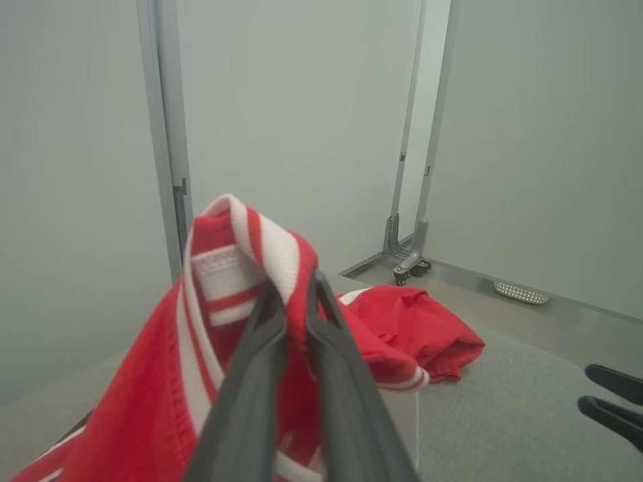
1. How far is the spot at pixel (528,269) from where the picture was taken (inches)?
34.0
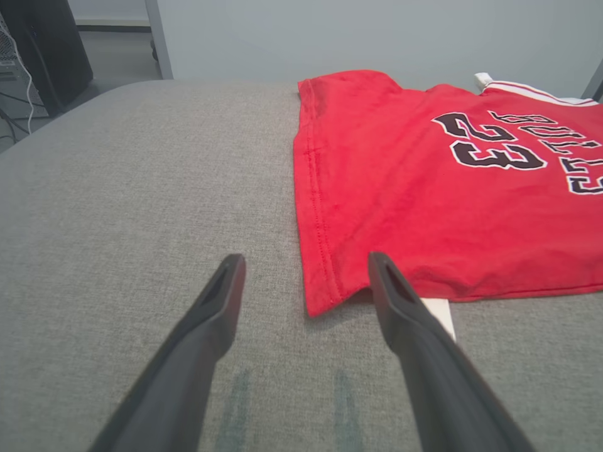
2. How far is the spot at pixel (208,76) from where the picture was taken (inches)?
29.3
